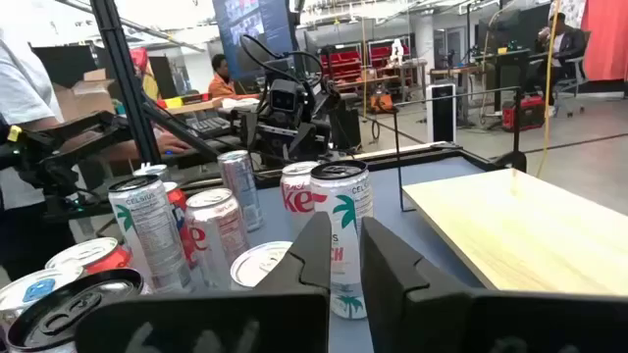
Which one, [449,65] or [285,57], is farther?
[449,65]

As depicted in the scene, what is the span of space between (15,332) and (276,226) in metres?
0.340

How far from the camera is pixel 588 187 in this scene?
212.0 centimetres

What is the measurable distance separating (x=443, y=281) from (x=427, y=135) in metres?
3.581

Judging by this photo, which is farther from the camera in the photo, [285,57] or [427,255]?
[285,57]

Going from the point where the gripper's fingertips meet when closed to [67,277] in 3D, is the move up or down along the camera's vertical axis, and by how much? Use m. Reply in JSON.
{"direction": "down", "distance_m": 0.056}

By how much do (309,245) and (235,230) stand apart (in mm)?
298

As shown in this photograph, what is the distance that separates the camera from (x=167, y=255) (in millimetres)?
347

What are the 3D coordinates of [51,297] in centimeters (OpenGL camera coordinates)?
(-17.3, -7.7, -20.2)

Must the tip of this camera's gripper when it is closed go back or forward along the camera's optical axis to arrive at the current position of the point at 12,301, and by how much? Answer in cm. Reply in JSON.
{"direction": "forward", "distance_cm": 10.3}

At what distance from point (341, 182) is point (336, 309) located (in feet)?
0.411

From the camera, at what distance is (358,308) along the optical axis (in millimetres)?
296

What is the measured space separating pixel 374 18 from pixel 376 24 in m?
0.076

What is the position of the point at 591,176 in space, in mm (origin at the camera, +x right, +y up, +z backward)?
(1975, 16, -2273)

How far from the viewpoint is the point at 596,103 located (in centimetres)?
422.8

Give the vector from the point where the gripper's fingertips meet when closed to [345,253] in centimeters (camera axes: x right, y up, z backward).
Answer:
(1.3, -4.8, -17.0)

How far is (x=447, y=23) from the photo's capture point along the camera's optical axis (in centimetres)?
408.6

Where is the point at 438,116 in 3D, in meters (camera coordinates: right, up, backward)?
(1.248, 0.648, -3.305)

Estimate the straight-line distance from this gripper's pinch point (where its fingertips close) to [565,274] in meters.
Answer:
0.249

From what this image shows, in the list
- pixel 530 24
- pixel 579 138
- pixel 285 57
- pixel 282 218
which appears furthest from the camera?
pixel 530 24

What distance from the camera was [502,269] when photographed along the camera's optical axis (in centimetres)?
27.3

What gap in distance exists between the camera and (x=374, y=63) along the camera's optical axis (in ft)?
13.804

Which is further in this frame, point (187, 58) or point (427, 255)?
point (187, 58)

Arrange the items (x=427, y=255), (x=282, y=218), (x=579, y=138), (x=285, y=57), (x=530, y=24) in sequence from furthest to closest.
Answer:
(x=530, y=24)
(x=579, y=138)
(x=285, y=57)
(x=282, y=218)
(x=427, y=255)

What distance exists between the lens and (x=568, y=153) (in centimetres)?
276.8

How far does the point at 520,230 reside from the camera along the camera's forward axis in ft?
1.068

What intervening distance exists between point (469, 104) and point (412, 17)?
1.381 metres
